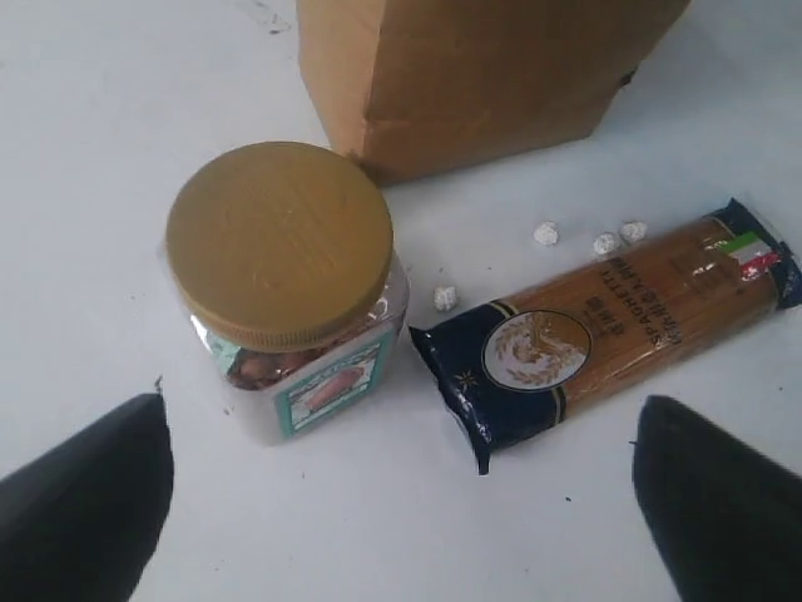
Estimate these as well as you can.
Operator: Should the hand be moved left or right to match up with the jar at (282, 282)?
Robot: Left
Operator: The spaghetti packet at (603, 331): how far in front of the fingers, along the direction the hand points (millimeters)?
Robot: 264 millimeters
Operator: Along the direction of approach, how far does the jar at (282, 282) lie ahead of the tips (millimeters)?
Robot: 131 millimeters
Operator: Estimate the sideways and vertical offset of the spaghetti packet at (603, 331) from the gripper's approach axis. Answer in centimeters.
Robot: Right by 13.1 centimeters, down by 10.5 centimeters
